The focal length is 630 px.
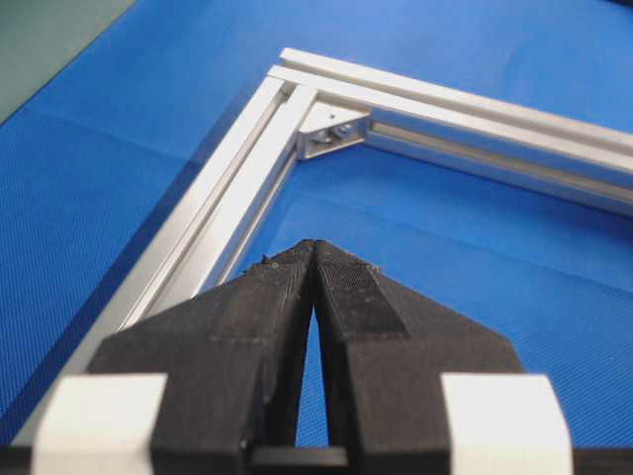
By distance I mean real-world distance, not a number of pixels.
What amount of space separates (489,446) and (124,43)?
402mm

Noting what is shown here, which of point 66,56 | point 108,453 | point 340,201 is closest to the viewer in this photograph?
point 108,453

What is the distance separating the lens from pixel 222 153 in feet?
0.987

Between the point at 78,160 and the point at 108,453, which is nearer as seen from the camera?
the point at 108,453

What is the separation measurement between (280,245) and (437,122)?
10.5 centimetres

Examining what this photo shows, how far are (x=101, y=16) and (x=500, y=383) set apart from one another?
0.425m

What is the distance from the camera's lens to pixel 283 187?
329 mm

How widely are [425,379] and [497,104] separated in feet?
0.962

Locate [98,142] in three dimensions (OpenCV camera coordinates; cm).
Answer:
(-11.4, -5.0, 34.6)

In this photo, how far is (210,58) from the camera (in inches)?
15.88

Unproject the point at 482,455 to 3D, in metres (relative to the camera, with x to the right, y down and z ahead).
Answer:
(0.017, 0.022, 0.061)

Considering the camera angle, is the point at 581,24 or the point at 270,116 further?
the point at 581,24

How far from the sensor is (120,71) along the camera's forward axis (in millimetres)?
389

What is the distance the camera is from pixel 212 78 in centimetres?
38.9

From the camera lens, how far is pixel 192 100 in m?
0.375

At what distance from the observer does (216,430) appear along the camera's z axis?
0.063 metres

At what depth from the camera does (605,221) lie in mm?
328

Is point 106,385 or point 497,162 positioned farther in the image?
point 497,162

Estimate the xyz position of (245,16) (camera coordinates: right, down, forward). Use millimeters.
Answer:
(-42, -152, 440)

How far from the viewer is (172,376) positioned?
0.070 meters

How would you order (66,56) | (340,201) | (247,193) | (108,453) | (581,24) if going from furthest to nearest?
(581,24) > (66,56) > (340,201) > (247,193) > (108,453)

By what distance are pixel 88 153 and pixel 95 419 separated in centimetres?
29.8

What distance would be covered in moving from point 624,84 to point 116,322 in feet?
1.169
